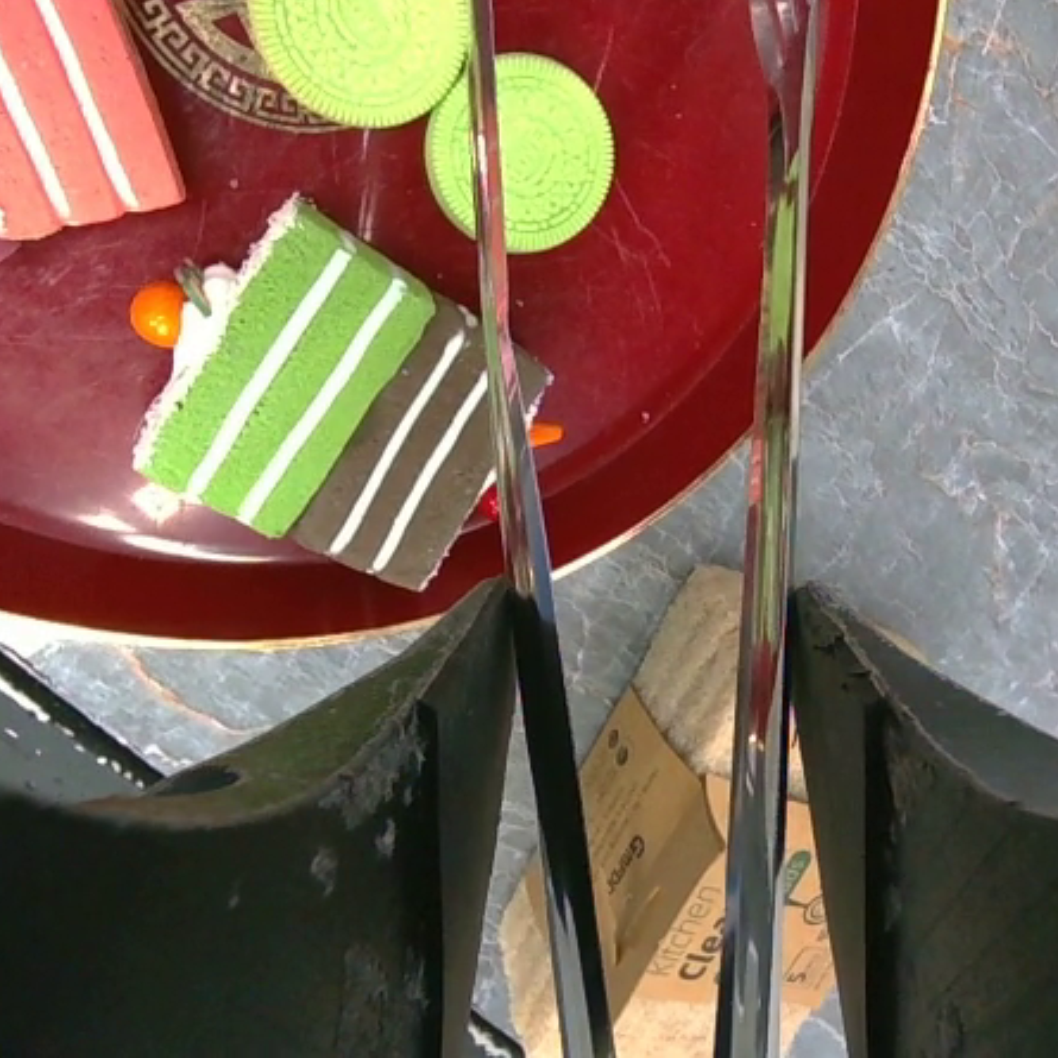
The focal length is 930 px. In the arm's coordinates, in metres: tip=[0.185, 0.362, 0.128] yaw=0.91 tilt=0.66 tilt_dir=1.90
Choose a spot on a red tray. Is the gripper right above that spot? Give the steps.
Red tray: pixel (32, 379)
Where the gripper would land: (485, 424)
Offset right in the picture ≈ -0.099 m
Offset up in the picture ≈ 0.023 m
Picture right, in the arm's axes = (cos(yaw), sin(yaw)) = (cos(0.91), sin(0.91)) = (0.614, 0.790)
Picture up, in the arm's axes = (-sin(yaw), cos(yaw)) = (-0.790, 0.614)
Move = offset right × picture right + offset up × picture up = -0.099 × (0.614, 0.790) + 0.023 × (-0.790, 0.614) = (-0.079, -0.064) m
New position = tip + move = (0.185, 0.362) + (-0.079, -0.064) = (0.106, 0.298) m
Length of the move = √((-0.079)² + (-0.064)²) = 0.102 m
Lined up (within 0.02 m)? 0.102 ≥ 0.02, so no
